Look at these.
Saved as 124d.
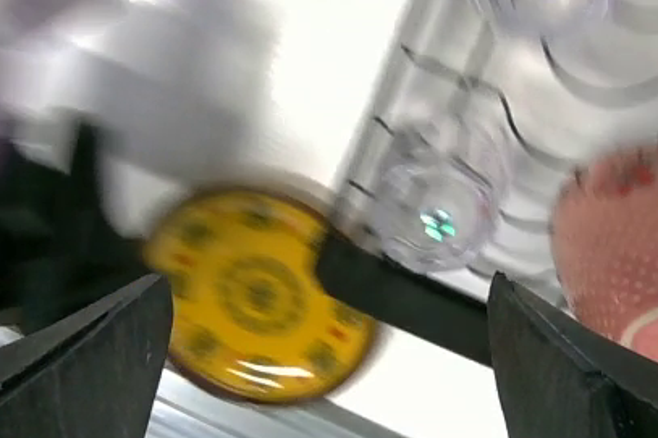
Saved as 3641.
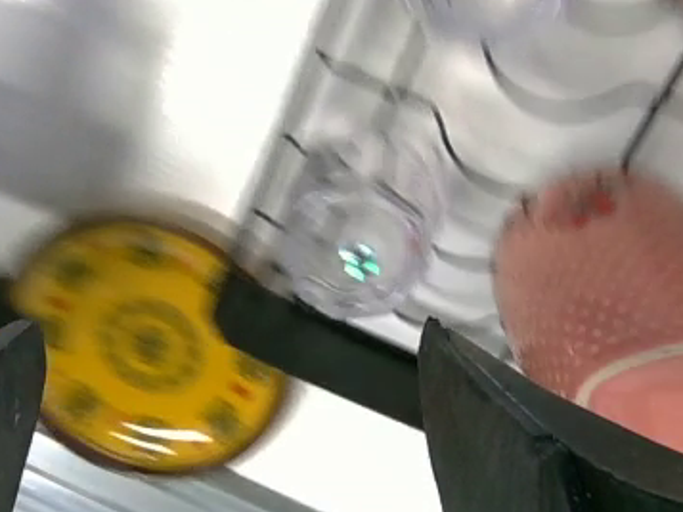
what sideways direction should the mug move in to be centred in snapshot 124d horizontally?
left
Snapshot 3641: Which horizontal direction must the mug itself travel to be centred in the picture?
left
